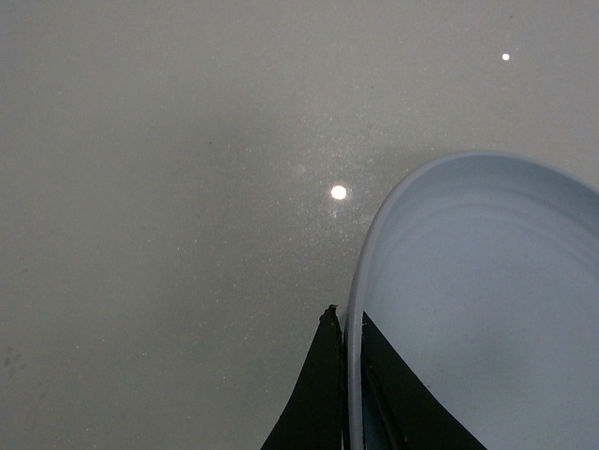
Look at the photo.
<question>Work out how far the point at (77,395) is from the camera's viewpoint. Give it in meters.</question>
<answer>The depth is 0.147 meters.</answer>
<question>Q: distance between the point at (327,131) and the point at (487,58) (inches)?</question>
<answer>Estimated: 4.4 inches.</answer>
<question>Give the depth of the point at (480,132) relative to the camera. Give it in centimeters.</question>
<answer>I'd estimate 20.0 centimeters.</answer>
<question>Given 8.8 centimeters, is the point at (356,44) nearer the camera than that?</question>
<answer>no</answer>
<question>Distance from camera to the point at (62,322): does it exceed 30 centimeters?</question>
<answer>no</answer>
